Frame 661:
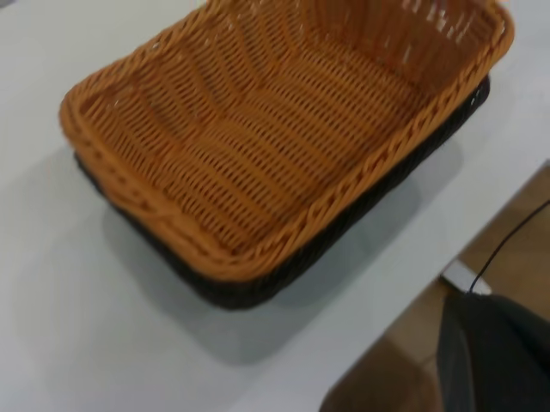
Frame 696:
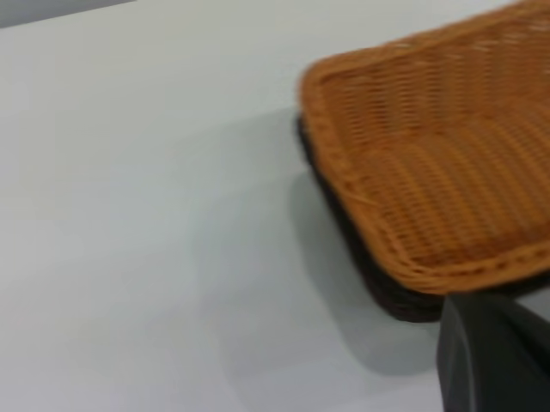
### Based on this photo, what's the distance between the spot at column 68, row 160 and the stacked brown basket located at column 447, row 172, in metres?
0.379 metres

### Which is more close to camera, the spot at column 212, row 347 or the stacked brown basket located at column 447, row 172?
the spot at column 212, row 347

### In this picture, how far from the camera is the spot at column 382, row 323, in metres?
0.445 metres

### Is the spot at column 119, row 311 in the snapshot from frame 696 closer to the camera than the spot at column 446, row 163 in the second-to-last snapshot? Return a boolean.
true

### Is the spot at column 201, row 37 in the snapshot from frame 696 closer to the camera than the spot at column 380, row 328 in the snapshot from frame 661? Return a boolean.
false

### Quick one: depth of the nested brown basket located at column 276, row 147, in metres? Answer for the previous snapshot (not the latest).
0.522 metres

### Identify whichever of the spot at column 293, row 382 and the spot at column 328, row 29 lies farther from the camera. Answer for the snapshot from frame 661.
the spot at column 328, row 29

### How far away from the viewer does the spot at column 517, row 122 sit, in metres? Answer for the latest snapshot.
0.536 metres

